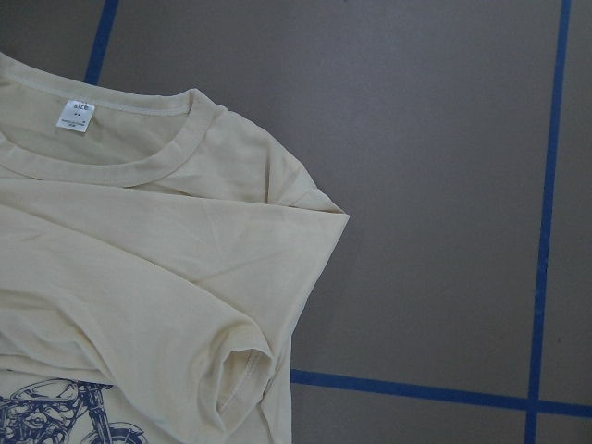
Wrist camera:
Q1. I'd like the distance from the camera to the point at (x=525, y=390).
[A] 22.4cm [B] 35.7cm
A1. B

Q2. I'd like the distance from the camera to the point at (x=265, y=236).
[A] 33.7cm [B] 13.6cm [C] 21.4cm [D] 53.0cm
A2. A

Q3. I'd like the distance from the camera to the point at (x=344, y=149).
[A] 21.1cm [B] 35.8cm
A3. B

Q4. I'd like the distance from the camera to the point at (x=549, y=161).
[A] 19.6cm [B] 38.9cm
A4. B

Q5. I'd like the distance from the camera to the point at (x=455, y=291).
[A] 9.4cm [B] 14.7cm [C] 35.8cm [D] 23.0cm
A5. C

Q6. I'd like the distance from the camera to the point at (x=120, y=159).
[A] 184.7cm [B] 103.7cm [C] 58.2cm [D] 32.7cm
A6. D

